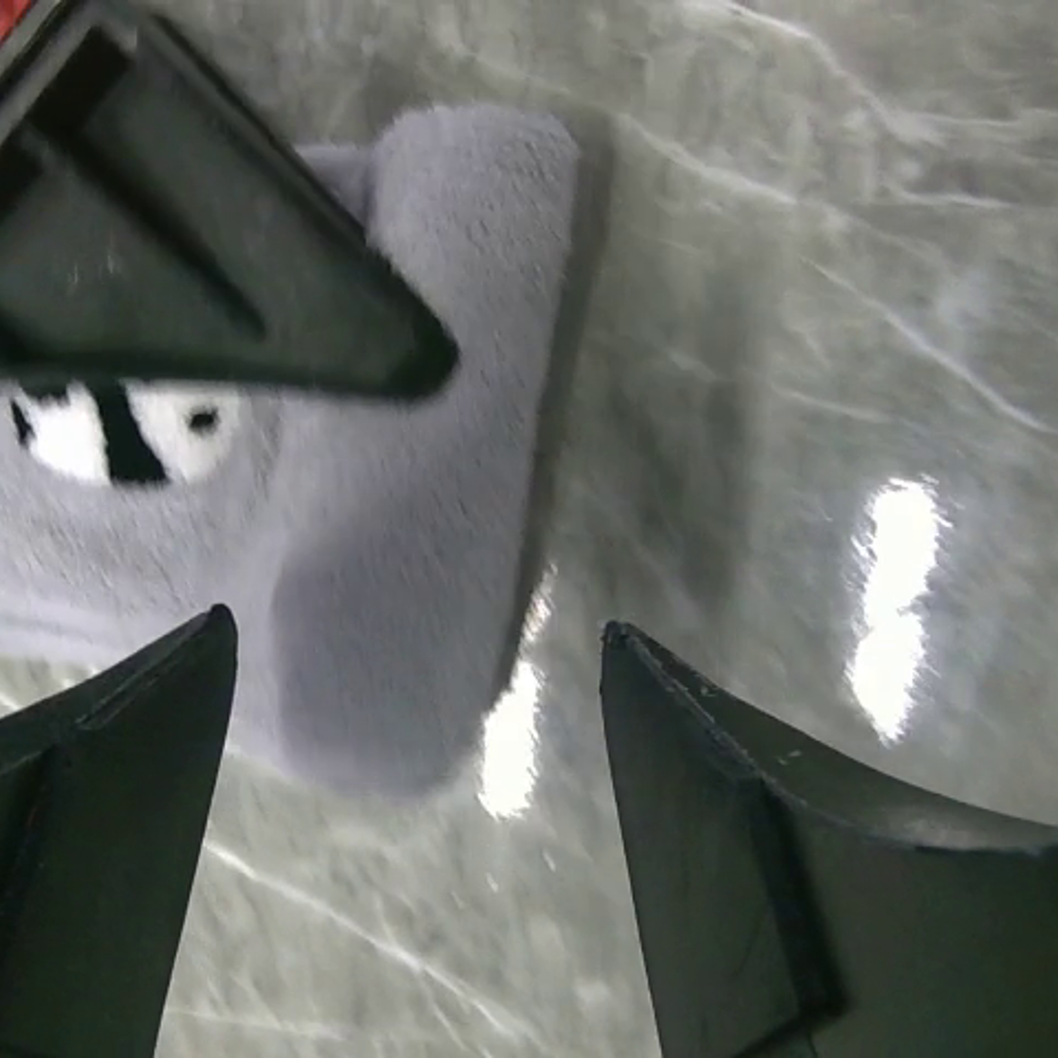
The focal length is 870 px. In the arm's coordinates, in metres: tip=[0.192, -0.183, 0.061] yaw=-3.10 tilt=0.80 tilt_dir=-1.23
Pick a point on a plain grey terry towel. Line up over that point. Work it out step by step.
Plain grey terry towel: at (358, 530)
Spot straight below the gripper: (476, 597)
Offset right in the picture ~ -0.023 m
Offset up in the picture ~ 0.014 m
Picture right, in the arm's axes = (cos(yaw), sin(yaw)) = (cos(-3.10), sin(-3.10)) = (-0.999, -0.042)
Picture up, in the arm's axes = (-sin(yaw), cos(yaw)) = (0.042, -0.999)
Move = offset right * picture right + offset up * picture up = -0.023 * (-0.999, -0.042) + 0.014 * (0.042, -0.999) = (0.024, -0.013) m
New position = tip + move = (0.192, -0.183) + (0.024, -0.013) = (0.216, -0.196) m
Length of the move = sqrt(0.024**2 + (-0.013)**2) = 0.027 m
Lined up to begin with (within 0.02 m)? 0.027 >= 0.02, so no
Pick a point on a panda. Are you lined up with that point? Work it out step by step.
Panda: at (124, 435)
Spot straight below the gripper: (476, 597)
Offset right in the picture ~ -0.094 m
Offset up in the picture ~ 0.033 m
Picture right, in the arm's axes = (cos(yaw), sin(yaw)) = (cos(-3.10), sin(-3.10)) = (-0.999, -0.042)
Picture up, in the arm's axes = (-sin(yaw), cos(yaw)) = (0.042, -0.999)
Move = offset right * picture right + offset up * picture up = -0.094 * (-0.999, -0.042) + 0.033 * (0.042, -0.999) = (0.095, -0.029) m
New position = tip + move = (0.192, -0.183) + (0.095, -0.029) = (0.287, -0.212) m
Length of the move = sqrt(0.095**2 + (-0.029)**2) = 0.099 m
Lined up (within 0.02 m)? 0.099 >= 0.02, so no
